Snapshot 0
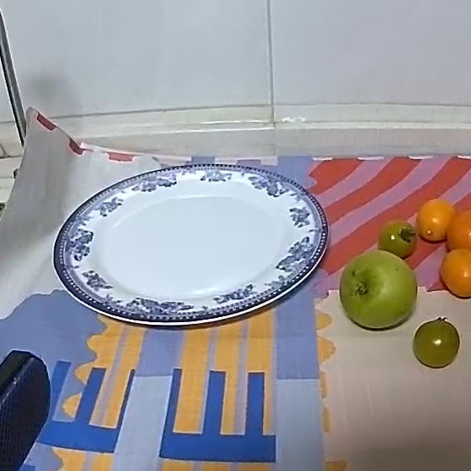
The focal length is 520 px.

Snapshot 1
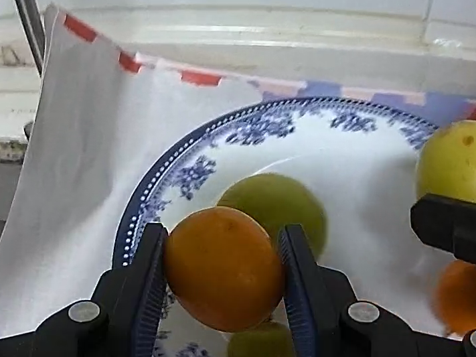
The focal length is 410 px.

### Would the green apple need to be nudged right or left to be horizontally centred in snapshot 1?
Left

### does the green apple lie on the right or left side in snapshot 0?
Right

